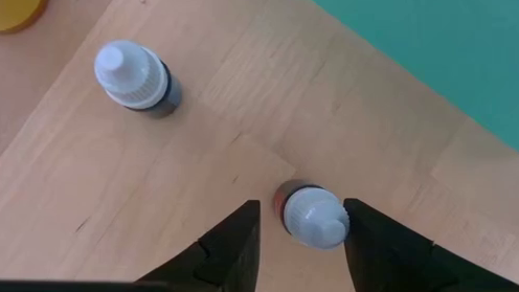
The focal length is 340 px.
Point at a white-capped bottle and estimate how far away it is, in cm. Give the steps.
Location: (139, 84)
Opposite edges: (116, 101), (159, 58)
Size in the image = √((159 − 116)² + (101 − 58)²) = 61 px
Physical size ≈ 1.7 cm
Depth = focal length × physical size ÷ size in the image = 340 × 1.7 ÷ 61 = 9.5 cm
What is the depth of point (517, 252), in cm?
14.1
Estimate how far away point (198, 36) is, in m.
0.128
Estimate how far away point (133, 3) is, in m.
0.126
